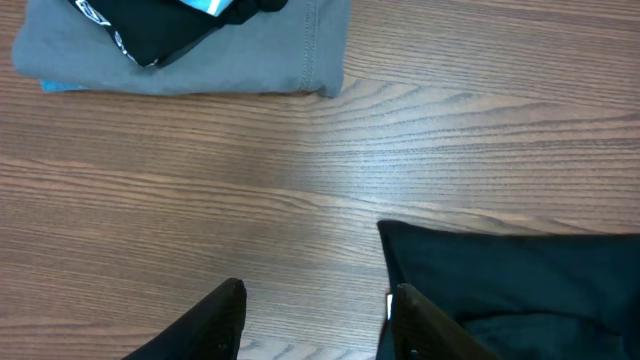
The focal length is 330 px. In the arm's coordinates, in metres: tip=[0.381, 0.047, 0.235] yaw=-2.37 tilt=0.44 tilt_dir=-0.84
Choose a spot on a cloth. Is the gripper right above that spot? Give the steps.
Cloth: at (278, 54)
Spot straight below the gripper: (315, 210)
Error right in the picture: about -0.033 m
Error up in the picture: about 0.140 m
Picture right, in the arm's axes = (cos(yaw), sin(yaw)) = (cos(-2.37), sin(-2.37)) = (-0.717, -0.697)
Picture up, in the arm's axes = (-sin(yaw), cos(yaw)) = (0.697, -0.717)
Move = error right * picture right + error up * picture up = -0.033 * (-0.717, -0.697) + 0.140 * (0.697, -0.717) = (0.121, -0.077) m
New position = tip + move = (0.381, 0.047) + (0.121, -0.077) = (0.502, -0.030) m
Length of the move = sqrt(0.121^2 + (-0.077)^2) = 0.143 m
Lined up (within 0.02 m)? 0.143 >= 0.02, so no
